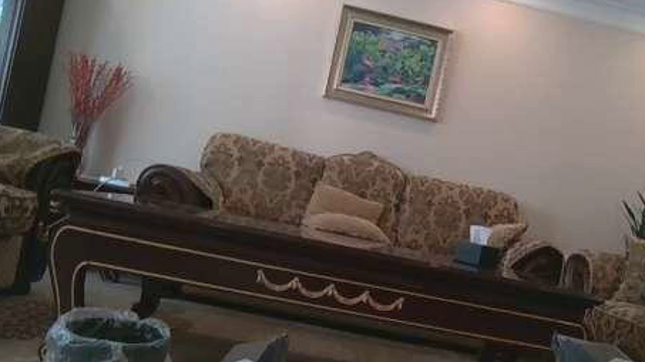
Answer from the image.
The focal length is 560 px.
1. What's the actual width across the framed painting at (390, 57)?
approx. 777 millimetres
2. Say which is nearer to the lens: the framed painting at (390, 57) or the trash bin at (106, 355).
the trash bin
